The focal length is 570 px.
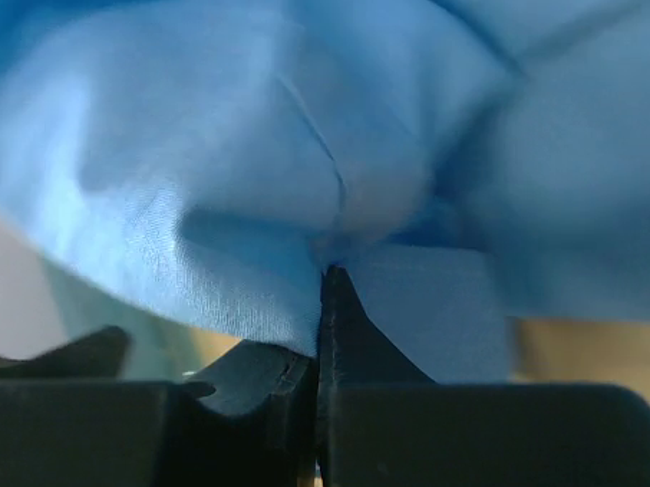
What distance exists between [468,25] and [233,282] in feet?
0.283

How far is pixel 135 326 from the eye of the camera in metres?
0.711

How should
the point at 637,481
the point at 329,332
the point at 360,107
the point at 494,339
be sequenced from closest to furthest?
the point at 637,481
the point at 329,332
the point at 360,107
the point at 494,339

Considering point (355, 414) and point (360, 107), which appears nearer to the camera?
point (355, 414)

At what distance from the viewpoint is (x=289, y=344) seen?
9.6cm

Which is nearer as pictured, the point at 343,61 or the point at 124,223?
the point at 124,223

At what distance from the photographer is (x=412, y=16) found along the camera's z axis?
131 millimetres

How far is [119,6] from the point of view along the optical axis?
129 mm

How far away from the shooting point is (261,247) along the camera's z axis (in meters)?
0.114

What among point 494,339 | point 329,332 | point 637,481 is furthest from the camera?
point 494,339

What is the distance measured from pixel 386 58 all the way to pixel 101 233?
0.073 m

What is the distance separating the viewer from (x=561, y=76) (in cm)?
11.9

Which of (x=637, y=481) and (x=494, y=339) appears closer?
(x=637, y=481)

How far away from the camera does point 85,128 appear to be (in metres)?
0.112

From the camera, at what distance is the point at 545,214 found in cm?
14.2

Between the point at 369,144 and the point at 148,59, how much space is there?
0.051m

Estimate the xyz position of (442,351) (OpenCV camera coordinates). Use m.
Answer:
(0.031, 0.028, 0.150)

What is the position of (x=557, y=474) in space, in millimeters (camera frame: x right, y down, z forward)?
(13, 12, 31)

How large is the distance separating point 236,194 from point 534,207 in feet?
0.259

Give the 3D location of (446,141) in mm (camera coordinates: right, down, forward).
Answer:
(31, -26, 141)

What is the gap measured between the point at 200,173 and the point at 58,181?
0.028 metres

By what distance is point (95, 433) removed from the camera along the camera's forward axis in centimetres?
3.3
